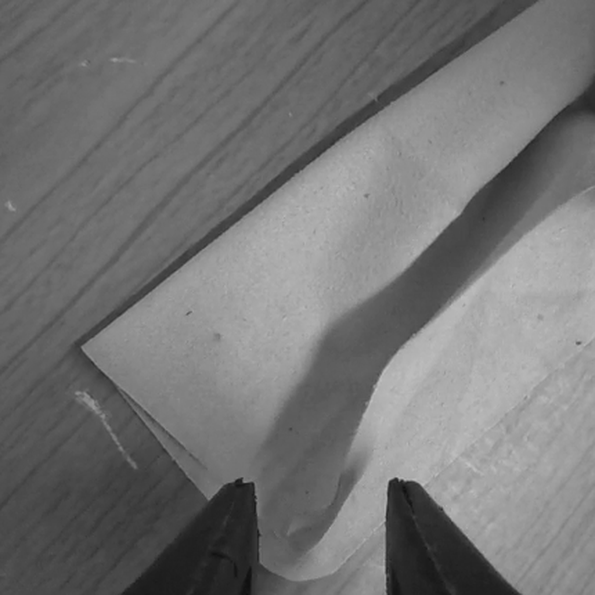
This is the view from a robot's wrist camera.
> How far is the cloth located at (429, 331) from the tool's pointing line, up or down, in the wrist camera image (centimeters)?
2.2 cm up
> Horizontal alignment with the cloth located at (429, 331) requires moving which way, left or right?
right
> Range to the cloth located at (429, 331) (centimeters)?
11.2 cm
